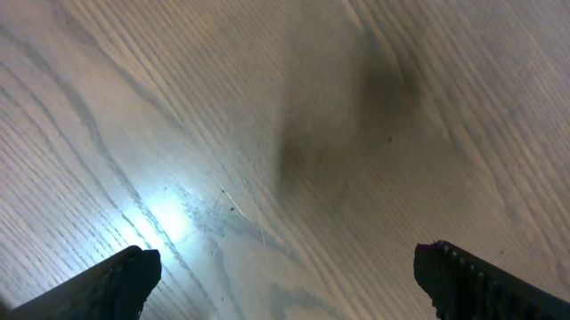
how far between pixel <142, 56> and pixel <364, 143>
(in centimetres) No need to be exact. ~21cm
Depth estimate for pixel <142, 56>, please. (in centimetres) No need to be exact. ~24cm
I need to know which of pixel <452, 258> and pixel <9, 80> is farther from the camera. Pixel <9, 80>
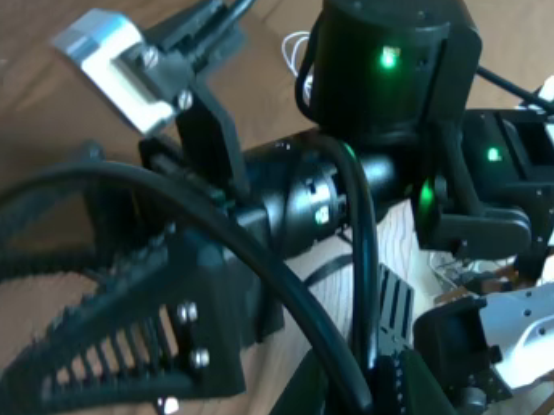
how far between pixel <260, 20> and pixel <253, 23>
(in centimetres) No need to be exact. ~2cm
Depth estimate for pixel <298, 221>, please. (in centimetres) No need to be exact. ~23cm
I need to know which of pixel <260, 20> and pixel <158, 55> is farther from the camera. Pixel <260, 20>
